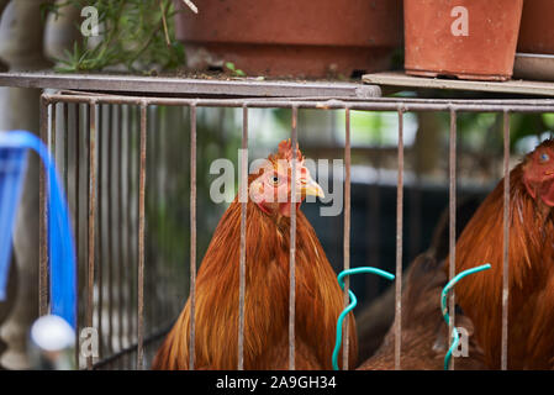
Can you tell how far the teal plastic tie at (446, 309) is from the camera? Round it. 1.3 m
Please determine how far apart the teal plastic tie at (446, 309) and the brown rooster at (263, 284) are. Round it. 0.2 m
How far from the point at (518, 215) is the vertical metal bar at (91, 216)? Round it. 0.5 m
Can you tell how far the vertical metal bar at (91, 216) is from the camera? Round it. 1.2 m
depth from camera for the brown rooster at (263, 284)
Round it. 1.3 m
For this image, determine the depth of the point at (310, 340). Round it. 1.4 m
